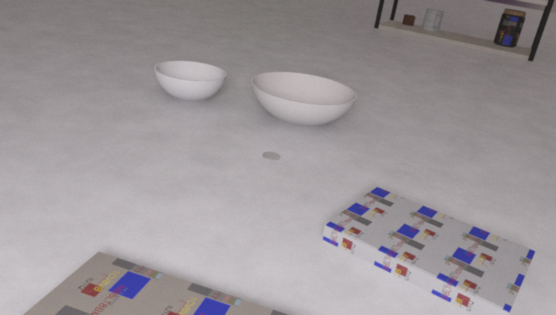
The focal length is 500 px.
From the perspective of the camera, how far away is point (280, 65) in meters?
1.19

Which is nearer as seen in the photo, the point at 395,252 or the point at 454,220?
the point at 395,252

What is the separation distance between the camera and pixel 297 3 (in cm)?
233.3

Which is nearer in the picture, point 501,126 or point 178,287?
point 178,287

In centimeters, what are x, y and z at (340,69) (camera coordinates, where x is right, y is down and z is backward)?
(15.5, -21.7, -123.6)

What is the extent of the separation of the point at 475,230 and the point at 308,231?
0.609ft

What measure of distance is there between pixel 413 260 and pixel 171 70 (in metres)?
0.60

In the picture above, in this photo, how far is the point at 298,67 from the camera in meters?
1.20

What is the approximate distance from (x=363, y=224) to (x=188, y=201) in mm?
194

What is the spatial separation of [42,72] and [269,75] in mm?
410

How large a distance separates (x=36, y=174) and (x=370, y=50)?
1.16 metres

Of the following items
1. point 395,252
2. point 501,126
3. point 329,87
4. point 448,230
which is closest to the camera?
point 395,252

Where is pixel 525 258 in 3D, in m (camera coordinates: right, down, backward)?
(0.254, 0.103, -0.511)

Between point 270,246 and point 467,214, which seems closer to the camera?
point 270,246

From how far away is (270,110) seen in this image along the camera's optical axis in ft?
2.66

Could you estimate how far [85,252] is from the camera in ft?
1.48

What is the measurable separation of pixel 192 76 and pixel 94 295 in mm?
602

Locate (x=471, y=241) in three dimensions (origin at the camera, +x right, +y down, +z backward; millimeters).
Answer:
(204, 89, -527)

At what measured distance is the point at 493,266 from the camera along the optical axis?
1.602 feet

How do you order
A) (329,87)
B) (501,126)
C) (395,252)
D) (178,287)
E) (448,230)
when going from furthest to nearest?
(501,126) → (329,87) → (448,230) → (395,252) → (178,287)

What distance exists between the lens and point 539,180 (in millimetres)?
758

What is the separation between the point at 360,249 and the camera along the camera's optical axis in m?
0.50

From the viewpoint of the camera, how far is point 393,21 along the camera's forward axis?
2.09m
